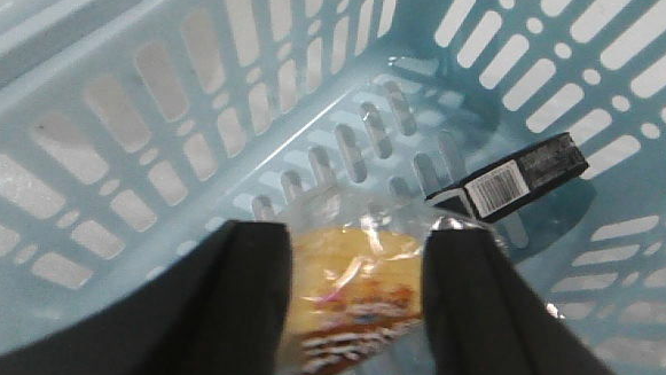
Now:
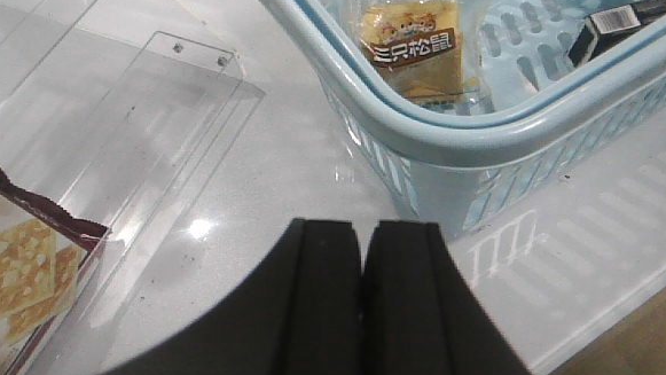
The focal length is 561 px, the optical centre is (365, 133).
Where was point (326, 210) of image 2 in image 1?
out of view
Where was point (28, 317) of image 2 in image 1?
out of view
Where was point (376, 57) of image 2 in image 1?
hidden
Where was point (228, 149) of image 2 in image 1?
out of view
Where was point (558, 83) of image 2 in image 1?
out of view
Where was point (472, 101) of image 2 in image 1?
hidden
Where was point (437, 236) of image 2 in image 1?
on the gripper
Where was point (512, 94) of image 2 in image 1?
hidden
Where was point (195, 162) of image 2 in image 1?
out of view
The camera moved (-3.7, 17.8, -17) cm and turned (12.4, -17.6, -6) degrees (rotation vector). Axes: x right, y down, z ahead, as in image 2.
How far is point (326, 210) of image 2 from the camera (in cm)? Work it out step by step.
In image 1: out of view, so can't triangulate
Estimated depth ≈ 41.8 cm
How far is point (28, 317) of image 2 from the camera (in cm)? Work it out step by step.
In image 1: out of view, so can't triangulate
Estimated depth ≈ 35.4 cm
